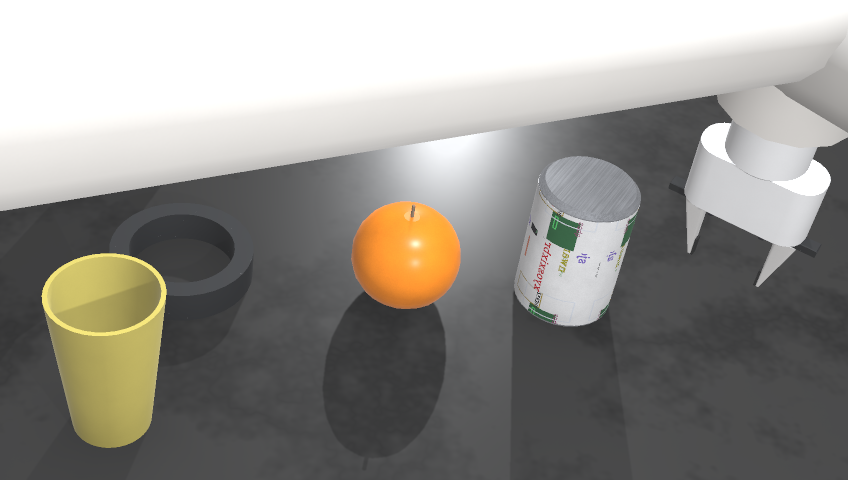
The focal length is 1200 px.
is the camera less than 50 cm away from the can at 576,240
Nope
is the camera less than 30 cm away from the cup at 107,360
Nope
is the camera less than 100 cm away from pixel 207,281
Yep
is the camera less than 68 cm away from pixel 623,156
Nope
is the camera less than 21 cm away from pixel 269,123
Nope
